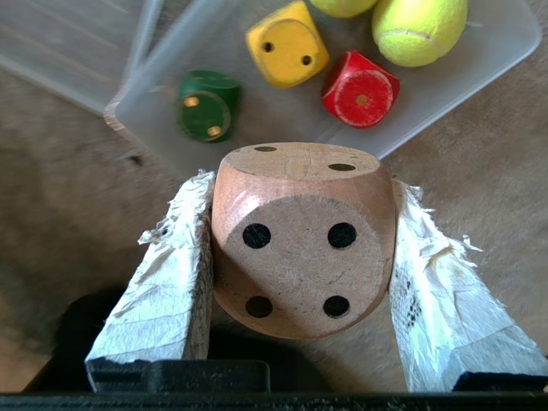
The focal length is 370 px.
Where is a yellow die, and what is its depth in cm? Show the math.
Position in the image: (285, 43)
Endpoints: (255, 63), (317, 32)
Size in pixels = sqrt((317 - 255)**2 + (63 - 32)**2) = 69 px
True size ~ 5.3 cm
Depth = focal length * true size / size in pixels = 370 * 5.3 / 69 = 28.4 cm
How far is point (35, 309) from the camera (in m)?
0.562
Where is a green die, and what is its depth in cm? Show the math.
Position in the image: (209, 89)
Endpoints: (200, 140), (213, 71)
Size in pixels = sqrt((213 - 200)**2 + (140 - 71)**2) = 70 px
True size ~ 6.1 cm
Depth = focal length * true size / size in pixels = 370 * 6.1 / 70 = 32.2 cm
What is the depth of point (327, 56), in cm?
29.3
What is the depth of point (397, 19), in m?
0.262
